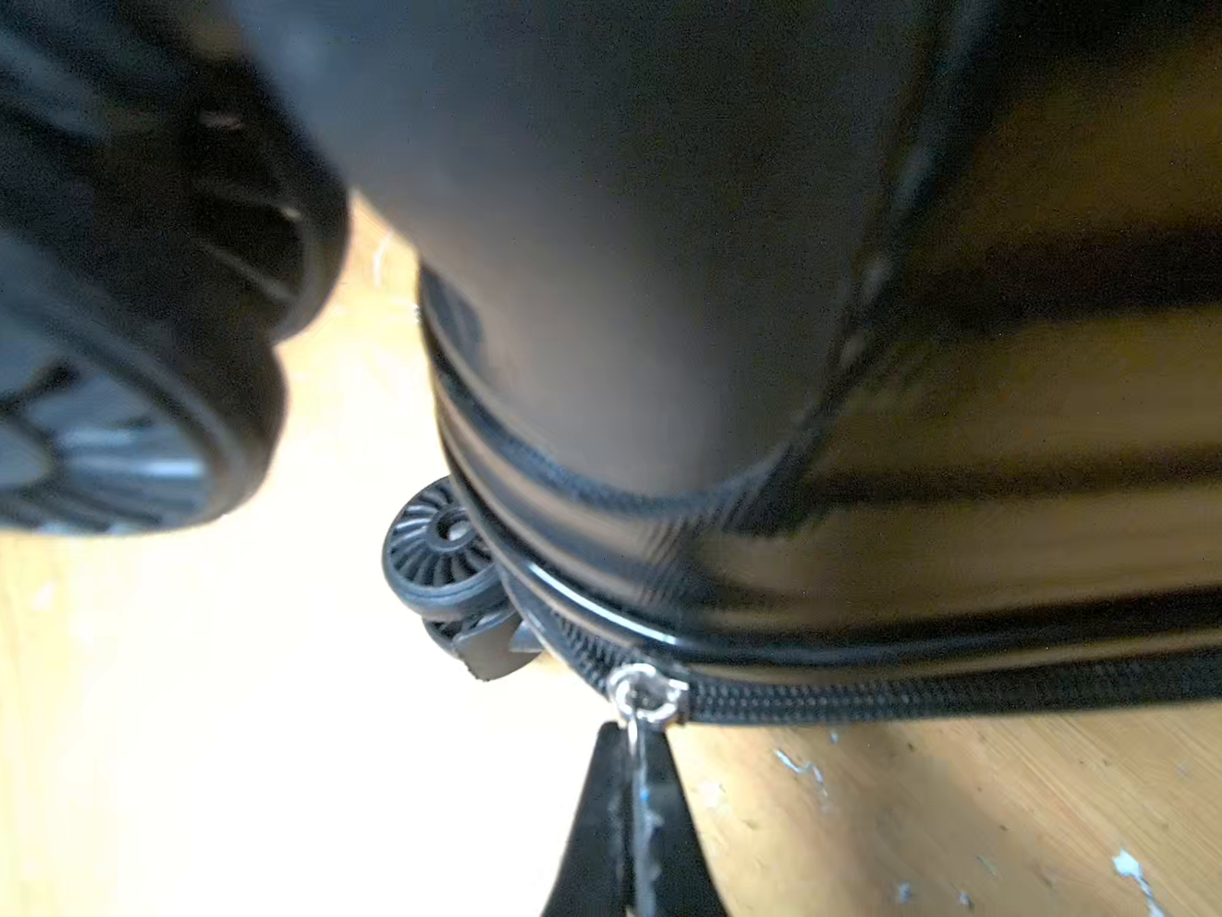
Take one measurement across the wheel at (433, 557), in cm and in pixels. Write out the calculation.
Actual size ≈ 4.0 cm
Opposite edges: (404, 506), (468, 616)
Size in the image = √((468 − 404)² + (616 − 506)²) = 127 px
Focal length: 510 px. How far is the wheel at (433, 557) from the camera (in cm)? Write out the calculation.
Distance from the camera = focal length × actual size / size in the image = 510 × 4.0 / 127 = 16.1 cm
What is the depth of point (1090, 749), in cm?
15.9
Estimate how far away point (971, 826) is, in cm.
15.2
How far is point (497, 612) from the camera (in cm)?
15.5
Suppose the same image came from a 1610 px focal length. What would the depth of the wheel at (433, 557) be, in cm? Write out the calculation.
Distance from the camera = focal length × actual size / size in the image = 1610 × 4.0 / 127 = 50.7 cm
